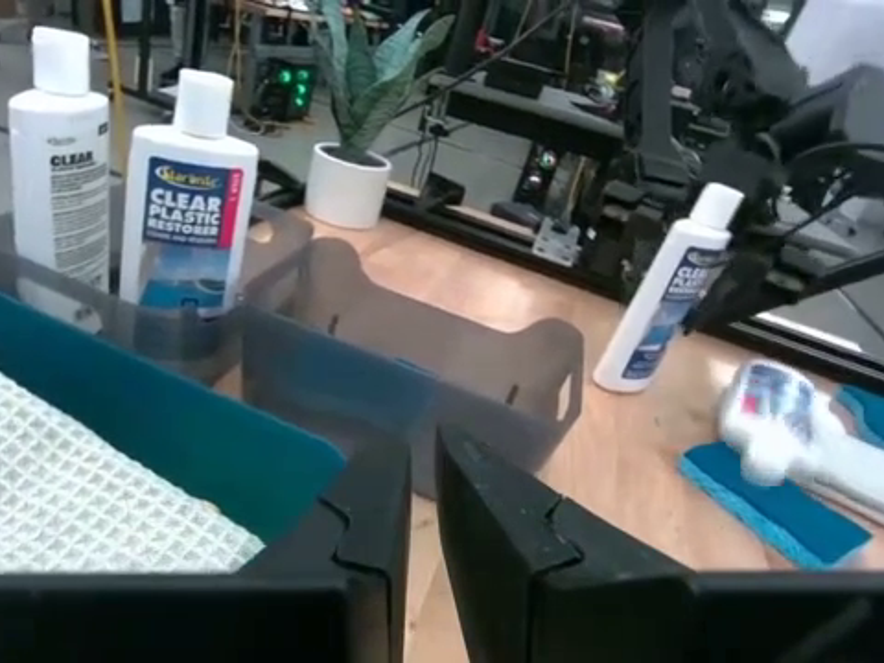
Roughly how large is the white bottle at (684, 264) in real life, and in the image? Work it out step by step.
True size ≈ 17.6 cm
Endpoints: (616, 390), (726, 188)
Apparent size = sqrt((726 - 616)^2 + (390 - 188)^2) = 230 px
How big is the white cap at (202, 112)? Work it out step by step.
True size ≈ 3.1 cm
Endpoints: (199, 137), (207, 73)
Apparent size = sqrt((207 - 199)^2 + (137 - 73)^2) = 64 px
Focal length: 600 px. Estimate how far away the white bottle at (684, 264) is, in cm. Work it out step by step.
Distance from the camera = focal length * true size / apparent size = 600 * 17.6 / 230 = 45.9 cm
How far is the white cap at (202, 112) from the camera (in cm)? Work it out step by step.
Distance from the camera = focal length * true size / apparent size = 600 * 3.1 / 64 = 29.1 cm
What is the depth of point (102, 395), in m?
0.287
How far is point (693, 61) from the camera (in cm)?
58.9
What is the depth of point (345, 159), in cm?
68.8
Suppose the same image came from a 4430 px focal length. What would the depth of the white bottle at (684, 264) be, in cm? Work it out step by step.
Distance from the camera = focal length * true size / apparent size = 4430 * 17.6 / 230 = 339.0 cm
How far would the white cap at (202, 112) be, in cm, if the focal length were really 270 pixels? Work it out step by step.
Distance from the camera = focal length * true size / apparent size = 270 * 3.1 / 64 = 13.1 cm
